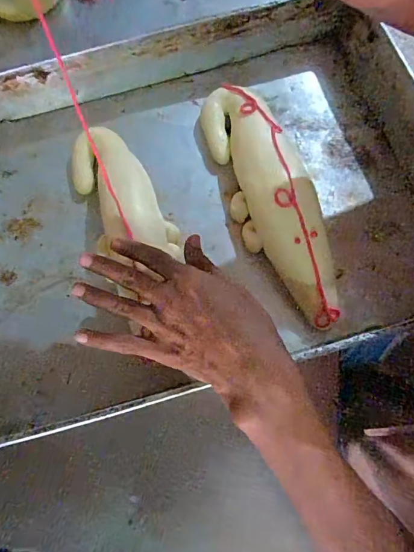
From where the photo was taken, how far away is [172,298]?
0.297 meters

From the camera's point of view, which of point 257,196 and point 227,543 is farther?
point 257,196

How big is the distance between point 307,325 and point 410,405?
0.116 m

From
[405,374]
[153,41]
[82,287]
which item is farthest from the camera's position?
[153,41]

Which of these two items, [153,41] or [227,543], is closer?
[227,543]

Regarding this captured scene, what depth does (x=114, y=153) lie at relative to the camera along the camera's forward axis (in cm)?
41.7

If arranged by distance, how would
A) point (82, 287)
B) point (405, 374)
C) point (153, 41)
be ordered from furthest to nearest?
point (153, 41), point (405, 374), point (82, 287)

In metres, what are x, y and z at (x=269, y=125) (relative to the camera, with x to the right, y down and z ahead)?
(0.062, -0.153, 0.405)

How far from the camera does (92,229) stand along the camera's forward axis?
1.343 feet

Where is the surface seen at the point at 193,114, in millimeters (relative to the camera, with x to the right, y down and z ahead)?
(-17, -188, 459)

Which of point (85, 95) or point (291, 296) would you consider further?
point (85, 95)

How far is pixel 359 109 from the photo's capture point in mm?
466

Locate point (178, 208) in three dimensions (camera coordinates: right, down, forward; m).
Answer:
(-0.032, -0.074, 0.428)

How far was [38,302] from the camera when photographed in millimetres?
395

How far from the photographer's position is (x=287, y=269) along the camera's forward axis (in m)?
0.395

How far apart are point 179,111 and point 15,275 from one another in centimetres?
25.9

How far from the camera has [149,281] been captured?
324 mm

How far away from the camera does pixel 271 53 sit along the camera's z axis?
0.476 m

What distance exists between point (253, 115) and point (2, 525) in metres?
0.448

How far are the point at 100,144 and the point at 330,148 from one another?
0.254m

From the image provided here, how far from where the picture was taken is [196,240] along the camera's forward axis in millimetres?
338

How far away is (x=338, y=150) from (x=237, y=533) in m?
0.390

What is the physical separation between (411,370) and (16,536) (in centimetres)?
37.7
